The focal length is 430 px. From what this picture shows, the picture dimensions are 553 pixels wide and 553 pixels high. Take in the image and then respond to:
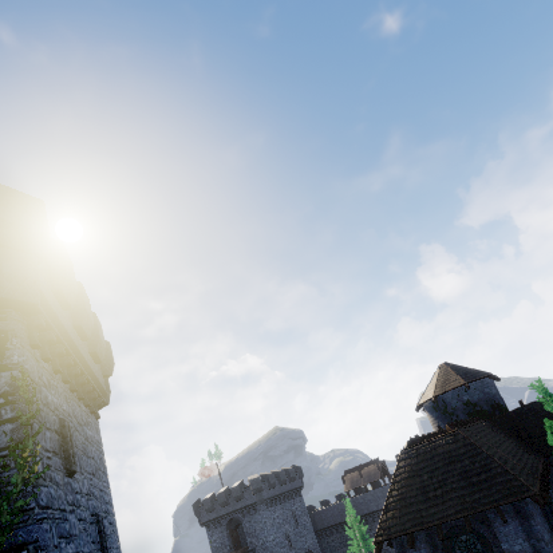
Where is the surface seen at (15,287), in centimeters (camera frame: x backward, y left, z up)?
(-1113, 637, -36)

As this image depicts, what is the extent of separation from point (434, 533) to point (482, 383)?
48.4 feet

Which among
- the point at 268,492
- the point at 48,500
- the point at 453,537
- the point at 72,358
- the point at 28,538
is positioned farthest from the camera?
the point at 268,492

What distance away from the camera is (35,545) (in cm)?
862

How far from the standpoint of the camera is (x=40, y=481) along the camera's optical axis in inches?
374

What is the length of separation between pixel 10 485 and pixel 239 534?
53.3 meters

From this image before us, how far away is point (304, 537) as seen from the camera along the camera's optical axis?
175 feet

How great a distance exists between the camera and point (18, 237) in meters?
11.7

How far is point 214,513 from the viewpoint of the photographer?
53.2 m

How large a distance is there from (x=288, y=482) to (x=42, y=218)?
5357 centimetres

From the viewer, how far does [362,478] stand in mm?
58287

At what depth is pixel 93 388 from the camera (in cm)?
1760

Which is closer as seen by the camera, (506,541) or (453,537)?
(506,541)

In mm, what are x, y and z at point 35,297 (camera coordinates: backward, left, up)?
(-11448, 6086, -644)

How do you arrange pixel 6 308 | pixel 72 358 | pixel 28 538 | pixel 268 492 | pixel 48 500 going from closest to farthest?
pixel 28 538, pixel 48 500, pixel 6 308, pixel 72 358, pixel 268 492

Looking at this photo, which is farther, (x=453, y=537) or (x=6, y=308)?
(x=453, y=537)

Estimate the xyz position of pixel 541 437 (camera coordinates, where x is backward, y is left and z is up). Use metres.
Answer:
(-24.95, -16.87, -10.24)

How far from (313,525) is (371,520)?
9067 mm

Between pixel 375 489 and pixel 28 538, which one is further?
pixel 375 489

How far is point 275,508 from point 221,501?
272 inches

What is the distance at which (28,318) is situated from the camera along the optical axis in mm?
11921

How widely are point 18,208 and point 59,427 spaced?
19.8 feet

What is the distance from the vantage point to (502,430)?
26.0m
